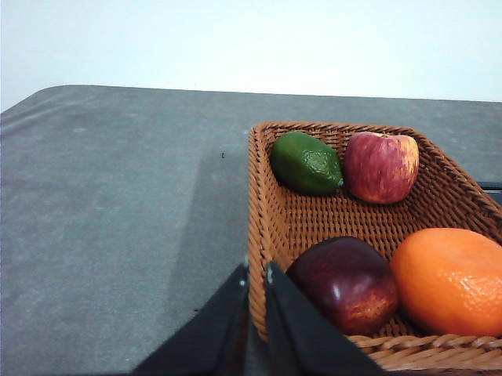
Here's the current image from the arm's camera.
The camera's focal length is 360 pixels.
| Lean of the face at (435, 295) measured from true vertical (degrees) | 26 degrees |
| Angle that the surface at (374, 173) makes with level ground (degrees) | 79 degrees |
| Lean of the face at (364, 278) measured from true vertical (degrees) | 63 degrees |
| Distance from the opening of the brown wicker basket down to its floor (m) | 0.056 metres |
